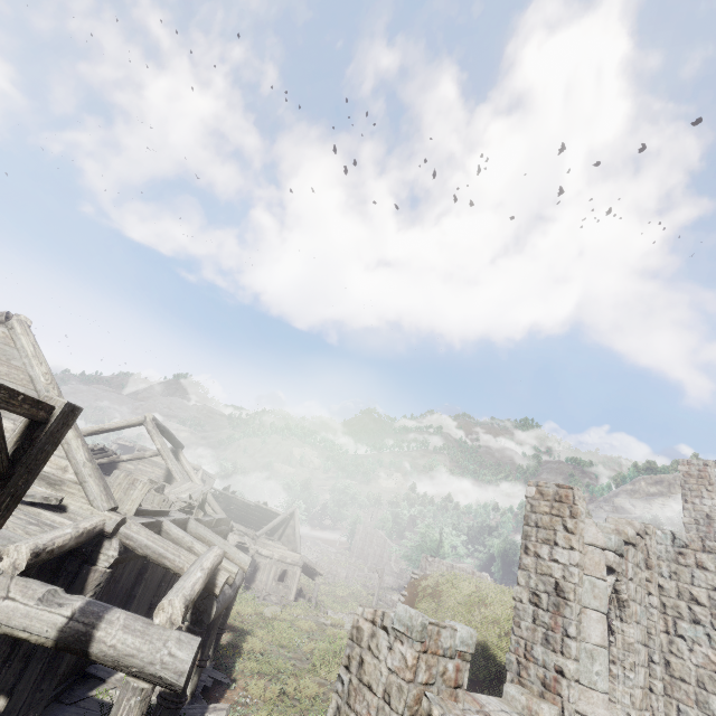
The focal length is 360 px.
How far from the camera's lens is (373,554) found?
207 ft

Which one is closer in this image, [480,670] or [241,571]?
[241,571]

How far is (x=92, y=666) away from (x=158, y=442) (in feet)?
31.9

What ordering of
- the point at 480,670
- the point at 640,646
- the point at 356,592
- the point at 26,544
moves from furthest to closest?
1. the point at 356,592
2. the point at 480,670
3. the point at 640,646
4. the point at 26,544

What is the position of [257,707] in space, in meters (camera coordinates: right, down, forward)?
(-2.38, 8.30, 8.50)

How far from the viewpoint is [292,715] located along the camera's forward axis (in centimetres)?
855

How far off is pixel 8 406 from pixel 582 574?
1023cm

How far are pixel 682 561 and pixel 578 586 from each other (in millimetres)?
5844

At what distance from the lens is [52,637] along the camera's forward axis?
4664 millimetres

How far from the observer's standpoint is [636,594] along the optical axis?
10.2 m

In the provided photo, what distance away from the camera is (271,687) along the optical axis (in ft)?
31.8

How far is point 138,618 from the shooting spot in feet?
16.7

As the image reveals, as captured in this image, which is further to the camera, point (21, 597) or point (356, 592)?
point (356, 592)

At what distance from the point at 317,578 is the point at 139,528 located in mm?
25566

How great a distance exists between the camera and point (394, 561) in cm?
5997

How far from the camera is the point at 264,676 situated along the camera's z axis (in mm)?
10070

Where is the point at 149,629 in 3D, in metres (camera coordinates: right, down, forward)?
(-2.92, 3.80, 5.02)

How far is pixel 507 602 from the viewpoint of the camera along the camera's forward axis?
1387cm

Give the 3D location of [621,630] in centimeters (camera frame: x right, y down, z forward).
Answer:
(709, 733, 963)

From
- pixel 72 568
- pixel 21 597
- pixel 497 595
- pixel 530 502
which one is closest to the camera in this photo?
pixel 21 597

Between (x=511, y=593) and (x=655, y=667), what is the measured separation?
553 centimetres

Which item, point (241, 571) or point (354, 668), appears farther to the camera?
point (241, 571)

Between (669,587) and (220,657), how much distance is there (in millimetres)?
13619
